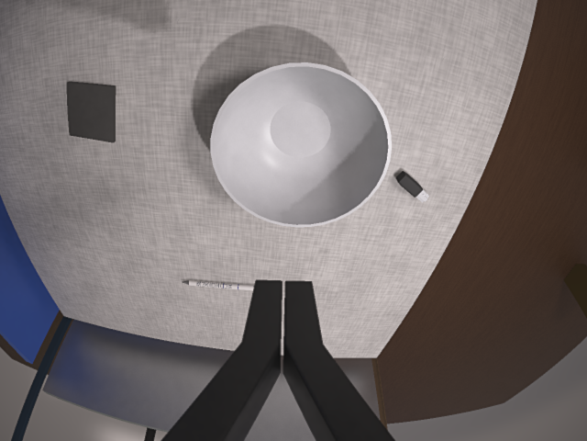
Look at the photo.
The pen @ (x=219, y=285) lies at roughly 43 cm from the camera.
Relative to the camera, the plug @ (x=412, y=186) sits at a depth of 32 cm.
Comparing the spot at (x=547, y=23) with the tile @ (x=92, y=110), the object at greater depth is the spot at (x=547, y=23).
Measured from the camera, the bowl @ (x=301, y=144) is 30 cm away.
